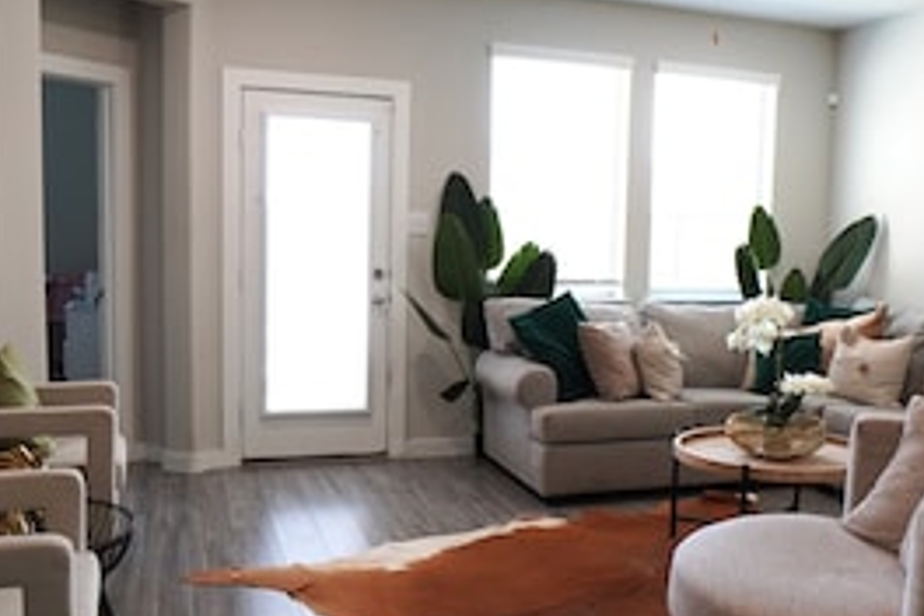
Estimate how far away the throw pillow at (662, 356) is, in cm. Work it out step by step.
Edges: (651, 320), (666, 401)
True size: about 41.5 cm
Apparent size = sqrt((666 - 651)^2 + (401 - 320)^2) = 82 px
Focal length: about 1030 px
Distance from the camera = focal length * true size / apparent size = 1030 * 41.5 / 82 = 521.3 cm
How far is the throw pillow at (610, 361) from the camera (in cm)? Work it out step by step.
Edges: (603, 323), (616, 401)
True size: about 38.8 cm
Apparent size = sqrt((616 - 603)^2 + (401 - 323)^2) = 79 px
Distance from the camera = focal length * true size / apparent size = 1030 * 38.8 / 79 = 505.9 cm
